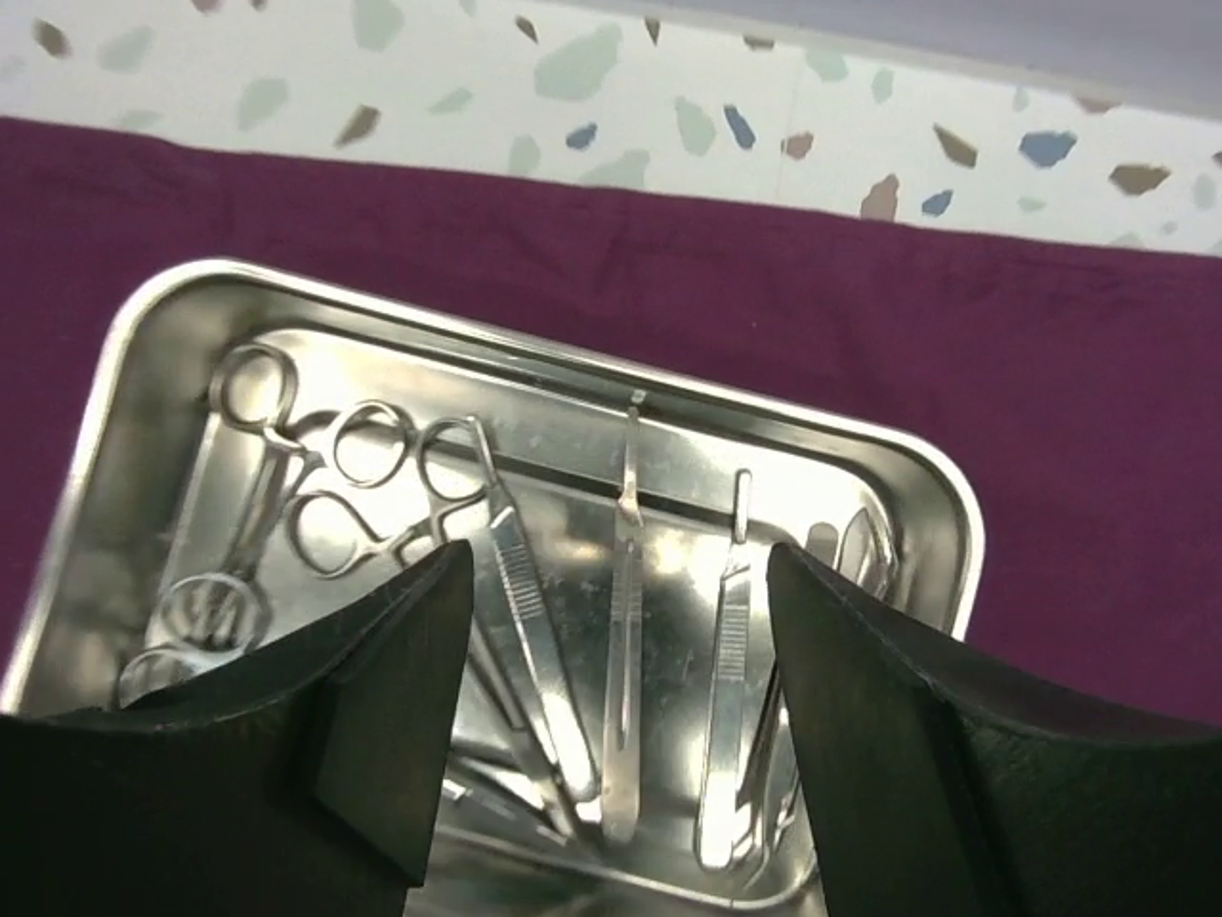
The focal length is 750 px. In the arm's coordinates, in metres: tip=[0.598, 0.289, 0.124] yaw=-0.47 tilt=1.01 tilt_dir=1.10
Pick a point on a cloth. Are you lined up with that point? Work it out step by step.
Cloth: at (1058, 367)
Spot straight below the gripper: (623, 566)
Offset right in the picture ≈ 0.141 m
Offset up in the picture ≈ 0.064 m
Picture right, in the arm's axes = (cos(yaw), sin(yaw)) = (cos(-0.47), sin(-0.47)) = (0.892, -0.453)
Picture up, in the arm's axes = (-sin(yaw), cos(yaw)) = (0.453, 0.892)
Move = offset right · picture right + offset up · picture up = 0.141 · (0.892, -0.453) + 0.064 · (0.453, 0.892) = (0.155, -0.007) m
New position = tip + move = (0.598, 0.289) + (0.155, -0.007) = (0.753, 0.282) m
Length of the move = √(0.155² + (-0.007)²) = 0.155 m
Lined up (within 0.02 m)? 0.155 ≥ 0.02, so no
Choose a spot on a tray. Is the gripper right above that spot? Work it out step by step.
Tray: at (159, 482)
Spot straight below the gripper: (623, 566)
Offset right in the picture ≈ -0.141 m
Offset up in the picture ≈ 0.025 m
Picture right, in the arm's axes = (cos(yaw), sin(yaw)) = (cos(-0.47), sin(-0.47)) = (0.892, -0.453)
Picture up, in the arm's axes = (-sin(yaw), cos(yaw)) = (0.453, 0.892)
Move = offset right · picture right + offset up · picture up = -0.141 · (0.892, -0.453) + 0.025 · (0.453, 0.892) = (-0.114, 0.086) m
New position = tip + move = (0.598, 0.289) + (-0.114, 0.086) = (0.484, 0.375) m
Length of the move = √((-0.114)² + 0.086²) = 0.143 m
Lined up (within 0.02 m)? 0.143 ≥ 0.02, so no
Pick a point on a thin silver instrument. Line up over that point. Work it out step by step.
Thin silver instrument: at (621, 707)
Spot straight below the gripper: (623, 566)
Offset right in the picture ≈ 0.000 m
Offset up in the picture ≈ -0.044 m
Picture right, in the arm's axes = (cos(yaw), sin(yaw)) = (cos(-0.47), sin(-0.47)) = (0.892, -0.453)
Picture up, in the arm's axes = (-sin(yaw), cos(yaw)) = (0.453, 0.892)
Move = offset right · picture right + offset up · picture up = 0.000 · (0.892, -0.453) + (-0.044) · (0.453, 0.892) = (-0.020, -0.039) m
New position = tip + move = (0.598, 0.289) + (-0.020, -0.039) = (0.578, 0.250) m
Length of the move = √((-0.020)² + (-0.039)²) = 0.044 m
Already lined up (within 0.02 m)? 0.044 ≥ 0.02, so no
